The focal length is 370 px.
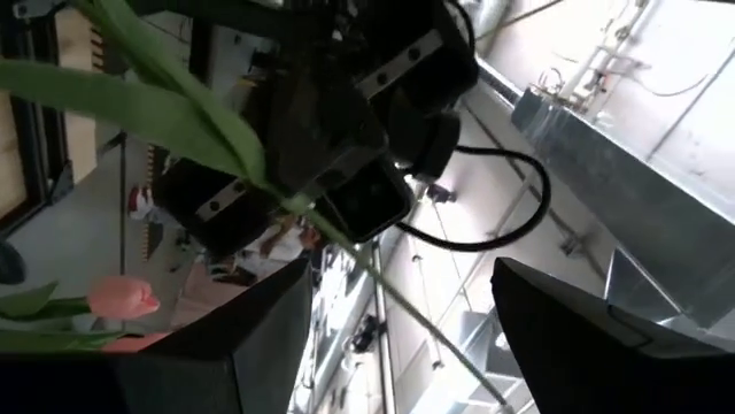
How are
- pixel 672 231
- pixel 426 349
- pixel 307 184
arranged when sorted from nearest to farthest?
pixel 307 184 < pixel 672 231 < pixel 426 349

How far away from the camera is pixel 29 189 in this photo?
0.57m

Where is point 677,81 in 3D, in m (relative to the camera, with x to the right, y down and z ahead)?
(1.937, -0.806, 2.343)

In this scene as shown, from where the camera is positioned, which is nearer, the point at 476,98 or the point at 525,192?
the point at 525,192

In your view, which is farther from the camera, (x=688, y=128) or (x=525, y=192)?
(x=525, y=192)

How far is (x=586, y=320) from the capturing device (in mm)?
68

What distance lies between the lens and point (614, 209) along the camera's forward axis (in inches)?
76.29

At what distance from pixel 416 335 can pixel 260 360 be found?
15.246 feet

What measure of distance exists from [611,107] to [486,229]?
1.57 metres

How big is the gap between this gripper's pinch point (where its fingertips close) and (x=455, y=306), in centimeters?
415.1

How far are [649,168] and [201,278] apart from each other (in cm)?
495.3

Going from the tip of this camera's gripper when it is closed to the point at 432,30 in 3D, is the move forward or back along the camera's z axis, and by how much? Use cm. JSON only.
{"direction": "forward", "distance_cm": 6.5}

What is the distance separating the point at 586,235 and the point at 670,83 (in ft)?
3.62

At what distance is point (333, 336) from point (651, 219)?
16.899ft

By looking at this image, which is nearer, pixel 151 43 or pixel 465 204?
pixel 151 43

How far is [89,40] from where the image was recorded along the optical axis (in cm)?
60.7

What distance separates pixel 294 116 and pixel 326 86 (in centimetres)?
3.3

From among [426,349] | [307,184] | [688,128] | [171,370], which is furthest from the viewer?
[426,349]

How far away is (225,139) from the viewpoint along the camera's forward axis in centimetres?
11.6

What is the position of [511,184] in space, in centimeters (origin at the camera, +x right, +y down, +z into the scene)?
(136.4, -23.2, 362.5)

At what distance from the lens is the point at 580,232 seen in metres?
2.73

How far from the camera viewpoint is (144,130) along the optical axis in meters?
0.10

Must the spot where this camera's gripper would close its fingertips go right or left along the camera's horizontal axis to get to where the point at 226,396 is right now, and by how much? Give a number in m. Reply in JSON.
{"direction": "left", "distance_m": 0.033}

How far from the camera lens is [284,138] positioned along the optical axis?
136mm

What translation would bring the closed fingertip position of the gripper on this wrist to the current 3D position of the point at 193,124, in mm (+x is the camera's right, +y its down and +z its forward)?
(-63, -43, 1)

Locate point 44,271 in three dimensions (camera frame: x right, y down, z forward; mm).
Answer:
(-1872, 363, 2115)

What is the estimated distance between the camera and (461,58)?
0.18 meters
